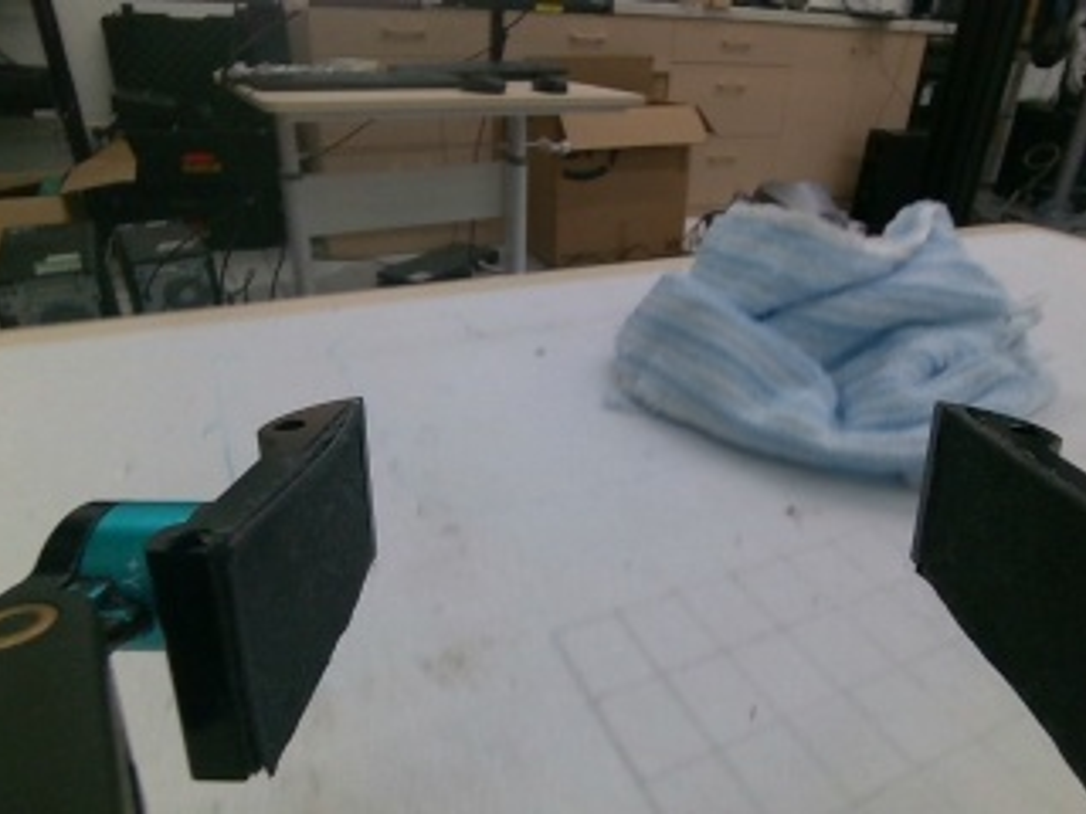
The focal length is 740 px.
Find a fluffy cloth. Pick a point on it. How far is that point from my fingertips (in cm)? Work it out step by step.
Where the fingertips would meet: at (641, 448), depth ~ 11.2 cm
Fluffy cloth: at (826, 330), depth ~ 30.2 cm
Forward = object depth - fingertip depth = 30.2 - 11.2 = 19.0 cm
Right of the fingertips ~ 9.5 cm
Down from the fingertips ~ -3.7 cm
Distance = sqrt(forward**2 + right**2 + down**2) = sqrt(19.0**2 + 9.5**2 + (-3.7)**2) = 21.6 cm
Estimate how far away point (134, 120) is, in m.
2.195
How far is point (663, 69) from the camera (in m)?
2.562
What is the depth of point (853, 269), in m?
0.299
